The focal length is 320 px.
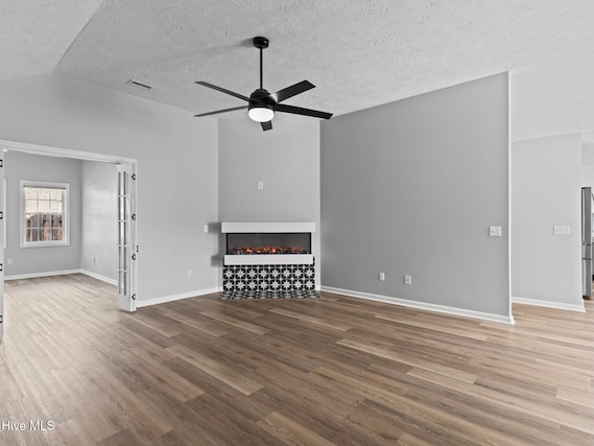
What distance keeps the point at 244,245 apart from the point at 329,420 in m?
4.04

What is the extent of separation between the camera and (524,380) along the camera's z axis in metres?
2.55

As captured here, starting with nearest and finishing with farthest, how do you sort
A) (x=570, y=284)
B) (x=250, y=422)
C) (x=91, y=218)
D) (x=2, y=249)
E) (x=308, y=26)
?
(x=250, y=422)
(x=308, y=26)
(x=2, y=249)
(x=570, y=284)
(x=91, y=218)

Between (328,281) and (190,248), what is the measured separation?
7.97 feet

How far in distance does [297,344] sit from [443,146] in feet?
10.5

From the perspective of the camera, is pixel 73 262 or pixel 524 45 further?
pixel 73 262

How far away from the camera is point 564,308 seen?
4748 mm

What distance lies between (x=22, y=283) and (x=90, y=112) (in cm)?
449

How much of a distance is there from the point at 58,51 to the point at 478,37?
415 cm

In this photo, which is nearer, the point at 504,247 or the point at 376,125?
the point at 504,247

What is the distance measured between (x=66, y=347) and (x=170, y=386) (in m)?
1.56

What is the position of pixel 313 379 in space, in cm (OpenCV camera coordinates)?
(13, 123, 255)

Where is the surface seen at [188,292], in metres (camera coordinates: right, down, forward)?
(-1.80, 1.16, 5.33)

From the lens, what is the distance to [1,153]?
3.48 meters

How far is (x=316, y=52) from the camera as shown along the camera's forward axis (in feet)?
11.1

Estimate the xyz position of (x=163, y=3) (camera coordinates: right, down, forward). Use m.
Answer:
(-1.07, -1.75, 2.57)

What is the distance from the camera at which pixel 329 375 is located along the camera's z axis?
2620mm

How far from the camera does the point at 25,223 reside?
7.19 meters

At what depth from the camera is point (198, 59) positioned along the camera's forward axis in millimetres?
3525

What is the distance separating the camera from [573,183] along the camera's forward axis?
15.8 ft

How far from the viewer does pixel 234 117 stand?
18.7 ft

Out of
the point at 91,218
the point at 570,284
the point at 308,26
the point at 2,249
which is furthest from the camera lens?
the point at 91,218

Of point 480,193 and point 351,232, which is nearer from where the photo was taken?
point 480,193
